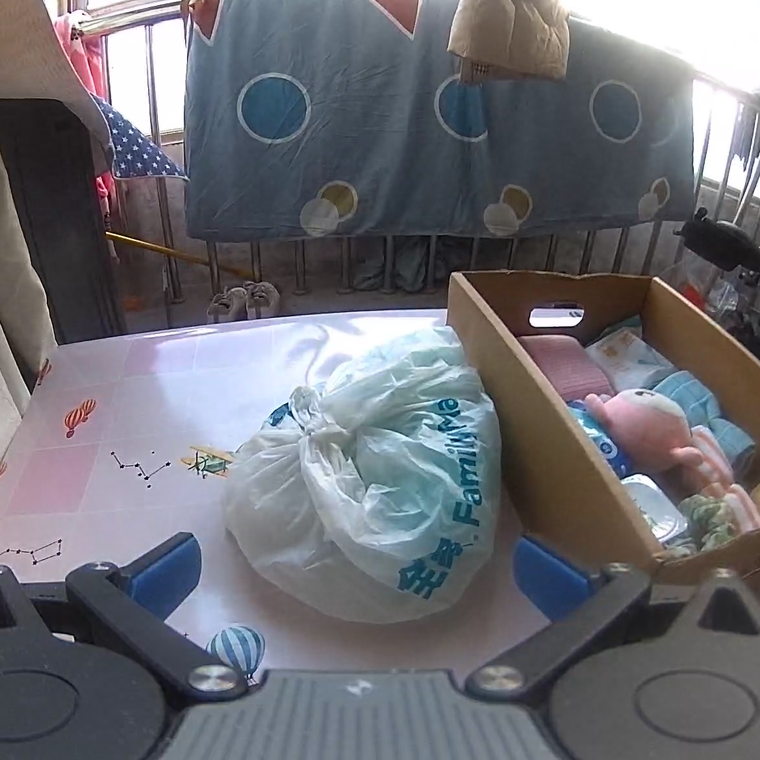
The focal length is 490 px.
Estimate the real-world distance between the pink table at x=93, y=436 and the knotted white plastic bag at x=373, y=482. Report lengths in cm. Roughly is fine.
Looks like 35cm.
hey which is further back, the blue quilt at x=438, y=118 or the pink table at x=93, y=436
The blue quilt is farther.
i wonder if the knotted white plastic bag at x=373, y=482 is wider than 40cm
No.
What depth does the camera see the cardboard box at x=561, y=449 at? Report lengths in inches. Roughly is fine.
About 12in.
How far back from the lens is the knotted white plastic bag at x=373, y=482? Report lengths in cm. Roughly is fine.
34cm or so.
